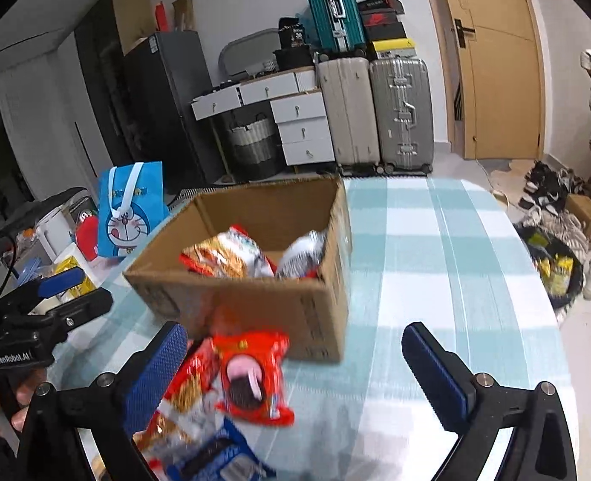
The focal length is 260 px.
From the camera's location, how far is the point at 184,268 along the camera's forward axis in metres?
0.306

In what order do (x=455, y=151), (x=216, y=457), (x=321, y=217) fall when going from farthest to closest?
(x=455, y=151) > (x=321, y=217) > (x=216, y=457)

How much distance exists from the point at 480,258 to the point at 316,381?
246 millimetres

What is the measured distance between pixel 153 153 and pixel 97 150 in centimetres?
96.3

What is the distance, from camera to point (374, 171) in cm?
172.0

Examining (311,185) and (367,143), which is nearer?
(311,185)

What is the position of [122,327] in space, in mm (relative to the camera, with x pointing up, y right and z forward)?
(-127, -259, 311)

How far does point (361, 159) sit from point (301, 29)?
103.5cm

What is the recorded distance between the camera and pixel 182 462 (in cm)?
12.7

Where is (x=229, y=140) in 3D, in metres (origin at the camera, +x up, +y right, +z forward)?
(0.870, -0.572, 2.099)

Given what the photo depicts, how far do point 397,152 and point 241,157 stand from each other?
120.0 cm

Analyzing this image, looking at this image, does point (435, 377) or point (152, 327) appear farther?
point (152, 327)

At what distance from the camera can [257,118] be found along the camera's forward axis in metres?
2.217

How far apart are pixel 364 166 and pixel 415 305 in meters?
1.654

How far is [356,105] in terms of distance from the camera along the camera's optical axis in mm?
1494

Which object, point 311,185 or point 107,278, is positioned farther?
point 107,278

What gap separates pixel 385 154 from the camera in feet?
5.357

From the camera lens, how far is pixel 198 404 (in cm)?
14.4

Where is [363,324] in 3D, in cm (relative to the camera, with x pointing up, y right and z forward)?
(-8.1, 6.7, 24.1)

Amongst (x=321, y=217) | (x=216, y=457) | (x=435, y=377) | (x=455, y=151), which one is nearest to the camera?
(x=435, y=377)

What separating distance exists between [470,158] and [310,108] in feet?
4.218

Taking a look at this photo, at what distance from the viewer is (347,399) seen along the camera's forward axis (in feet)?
0.596

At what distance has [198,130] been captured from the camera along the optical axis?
6.516ft
